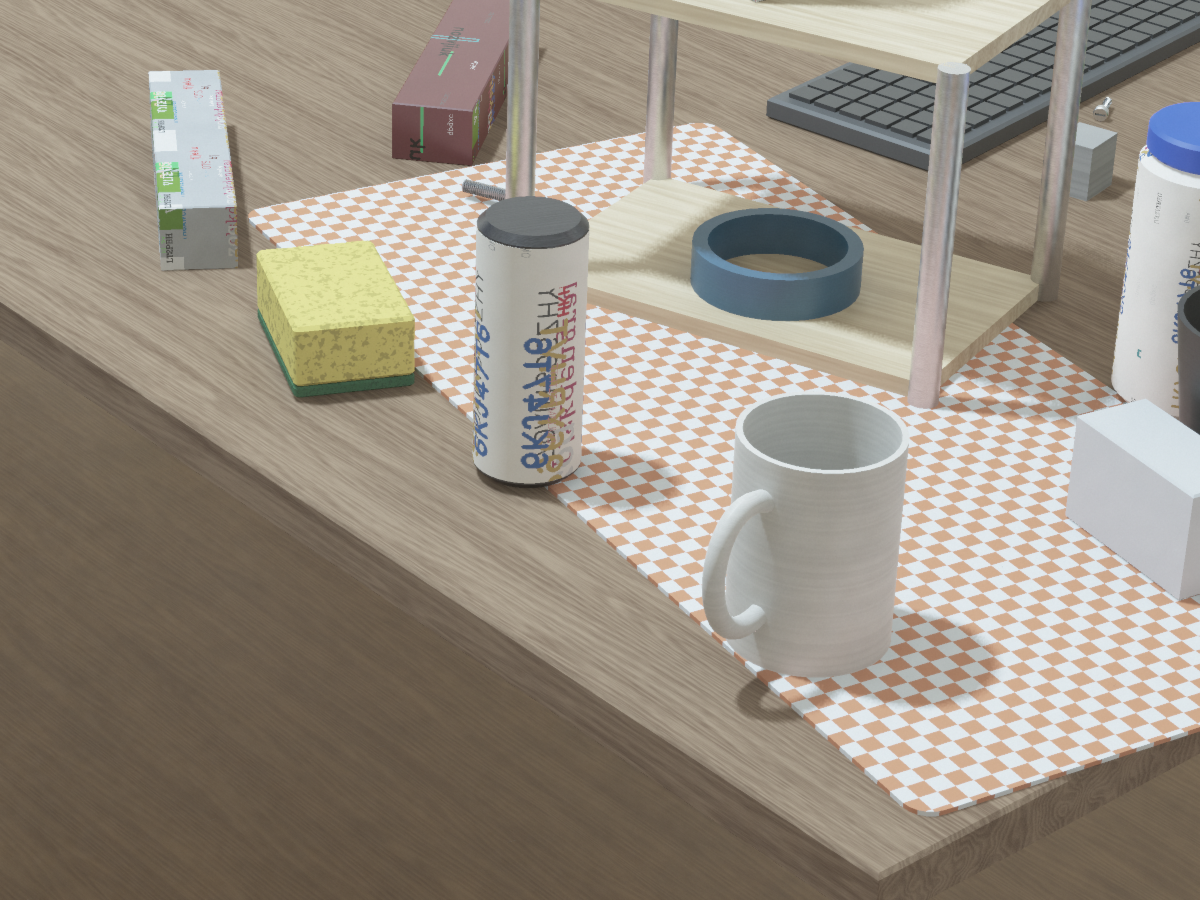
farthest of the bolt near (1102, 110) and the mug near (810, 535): the bolt
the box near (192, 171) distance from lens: 5.8 ft
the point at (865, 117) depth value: 6.3 ft
